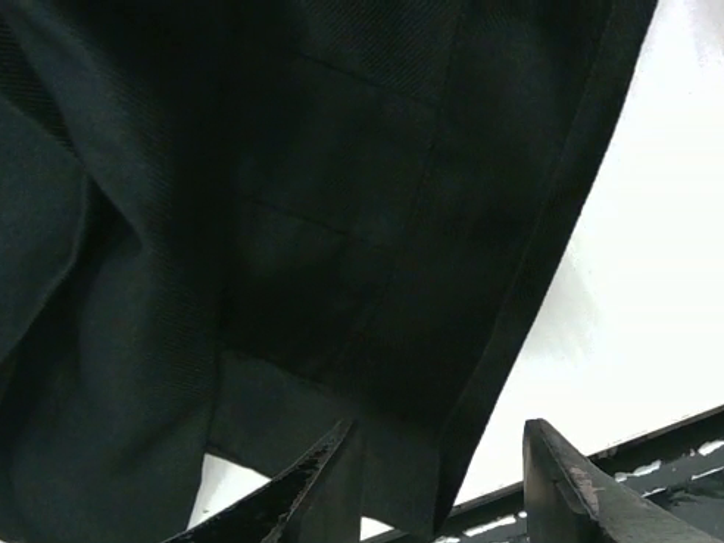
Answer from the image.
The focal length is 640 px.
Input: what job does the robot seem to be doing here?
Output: handling a dark garment or cloth, maybe folding it
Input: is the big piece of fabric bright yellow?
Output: No, it's a very dark, nearly black colour.
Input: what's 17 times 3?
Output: 51
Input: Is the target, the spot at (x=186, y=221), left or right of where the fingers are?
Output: Relative to the gripper, the spot at (x=186, y=221) is on the left.
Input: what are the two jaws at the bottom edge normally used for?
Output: gripping and picking things up
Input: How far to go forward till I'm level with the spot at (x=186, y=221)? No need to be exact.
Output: The forward distance from the fingertips along the gripper's axis to the spot at (x=186, y=221) is 37 mm.
